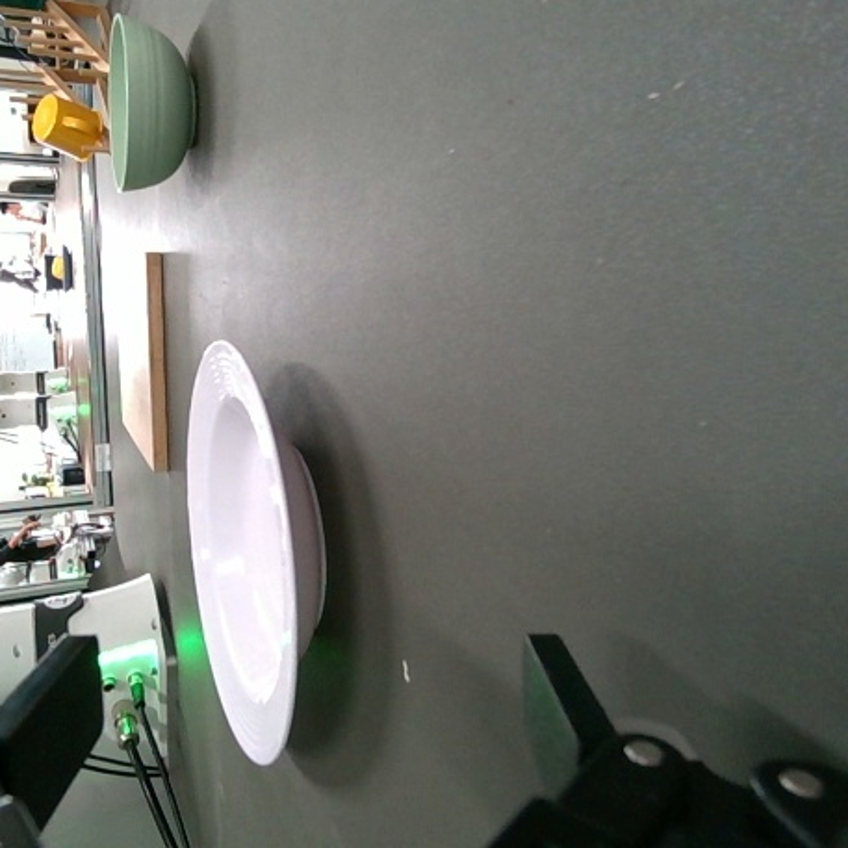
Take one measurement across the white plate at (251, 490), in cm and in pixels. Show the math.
True size ≈ 18.1 cm
Edge pixels: (239, 355), (277, 755)
Size in pixels = √((277 - 239)² + (755 - 355)²) = 402 px
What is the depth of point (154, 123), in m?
0.54
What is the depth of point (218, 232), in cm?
51.7
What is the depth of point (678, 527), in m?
0.15
